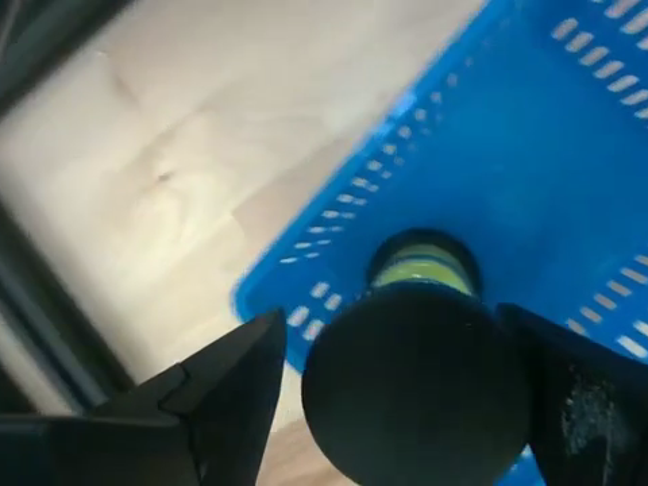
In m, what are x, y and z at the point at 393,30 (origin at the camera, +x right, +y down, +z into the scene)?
(0.028, -0.084, 0.171)

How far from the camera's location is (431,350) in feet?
0.254

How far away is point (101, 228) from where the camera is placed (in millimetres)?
208

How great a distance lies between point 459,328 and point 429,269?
67 mm

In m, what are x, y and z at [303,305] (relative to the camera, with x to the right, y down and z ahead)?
(-0.007, 0.023, 0.160)

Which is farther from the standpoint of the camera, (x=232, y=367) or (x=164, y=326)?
(x=164, y=326)

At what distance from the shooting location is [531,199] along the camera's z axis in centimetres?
16.7

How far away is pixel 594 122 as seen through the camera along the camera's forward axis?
15.8 cm

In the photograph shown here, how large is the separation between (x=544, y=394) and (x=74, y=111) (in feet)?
0.703

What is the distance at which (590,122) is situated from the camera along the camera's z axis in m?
0.158

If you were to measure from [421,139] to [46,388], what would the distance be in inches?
8.27

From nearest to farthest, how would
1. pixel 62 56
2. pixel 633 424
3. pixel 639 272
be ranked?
pixel 633 424 → pixel 639 272 → pixel 62 56

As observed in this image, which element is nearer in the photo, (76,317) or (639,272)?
(639,272)

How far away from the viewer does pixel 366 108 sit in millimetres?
177

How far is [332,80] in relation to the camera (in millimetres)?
178

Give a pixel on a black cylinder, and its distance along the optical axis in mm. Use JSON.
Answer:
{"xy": [413, 375], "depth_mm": 78}

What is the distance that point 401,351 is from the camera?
78 mm

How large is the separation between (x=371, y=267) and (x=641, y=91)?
4.62 inches
